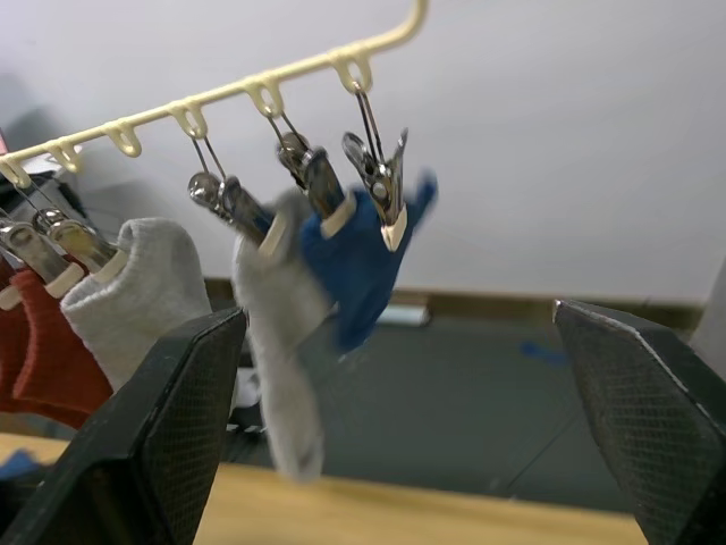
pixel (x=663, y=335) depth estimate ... 7.3 centimetres.
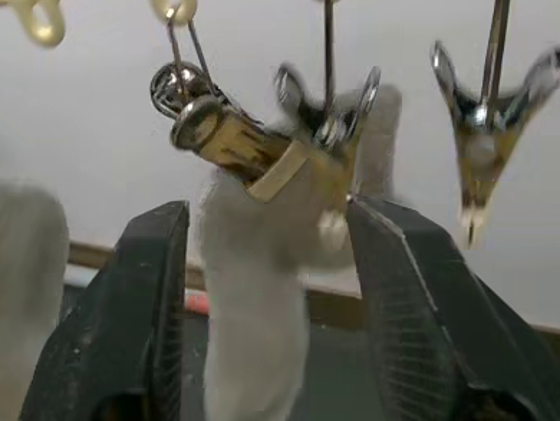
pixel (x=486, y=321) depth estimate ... 7.1 centimetres.
